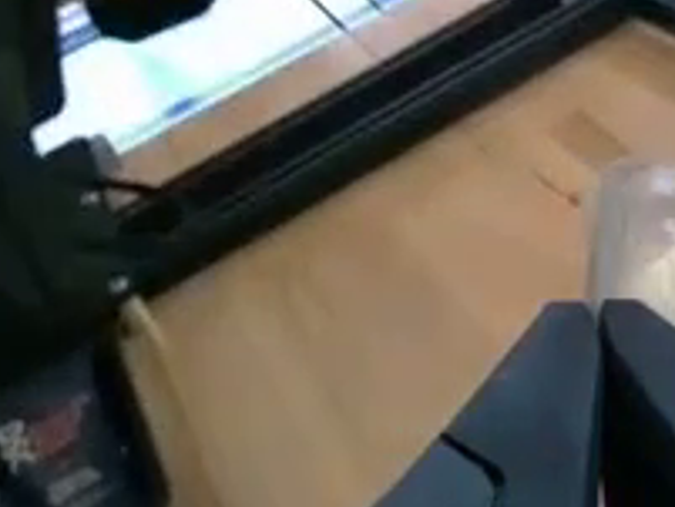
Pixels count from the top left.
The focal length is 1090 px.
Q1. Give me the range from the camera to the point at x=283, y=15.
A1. approximately 3.035 m

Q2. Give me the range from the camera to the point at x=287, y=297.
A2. approximately 0.522 m

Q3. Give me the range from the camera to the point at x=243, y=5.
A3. approximately 3.231 m

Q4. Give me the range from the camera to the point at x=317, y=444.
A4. approximately 0.436 m

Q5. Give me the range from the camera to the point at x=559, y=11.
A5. approximately 0.591 m

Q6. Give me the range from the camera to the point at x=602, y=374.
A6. approximately 0.087 m

